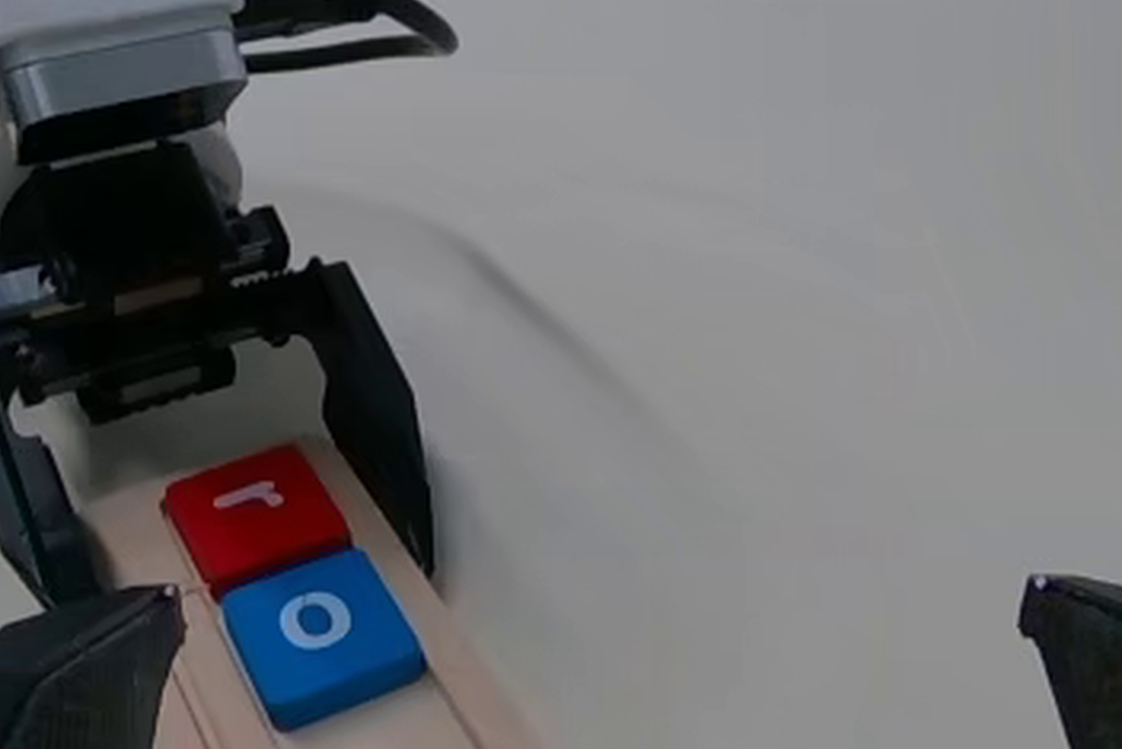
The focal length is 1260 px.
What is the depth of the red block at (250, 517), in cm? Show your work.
True size ≈ 3.2 cm
Endpoints: (185, 543), (322, 491)
Size in pixels = sqrt((322 - 185)^2 + (543 - 491)^2) = 147 px
Distance = focal length * true size / size in pixels = 1260 * 3.2 / 147 = 27.4 cm
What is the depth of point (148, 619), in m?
0.10
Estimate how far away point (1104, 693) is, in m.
0.09
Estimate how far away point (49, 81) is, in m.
0.22
